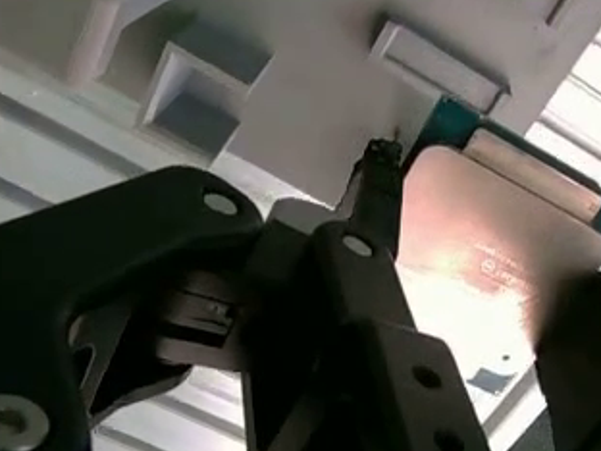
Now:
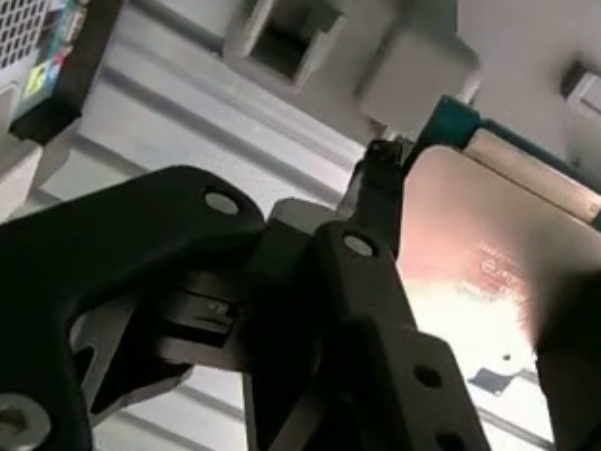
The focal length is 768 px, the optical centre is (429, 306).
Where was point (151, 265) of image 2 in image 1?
on the gripper
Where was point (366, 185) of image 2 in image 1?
on the gripper
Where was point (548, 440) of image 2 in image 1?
hidden
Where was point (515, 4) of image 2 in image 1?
out of view
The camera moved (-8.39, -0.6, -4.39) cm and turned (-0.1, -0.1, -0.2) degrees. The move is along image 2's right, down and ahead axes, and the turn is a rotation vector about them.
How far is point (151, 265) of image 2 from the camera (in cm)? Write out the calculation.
Match in image 1: it moves with the camera, so can't triangulate
Depth ≈ 9.1 cm
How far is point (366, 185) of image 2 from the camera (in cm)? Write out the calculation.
Match in image 1: it moves with the camera, so can't triangulate
Depth ≈ 13.2 cm
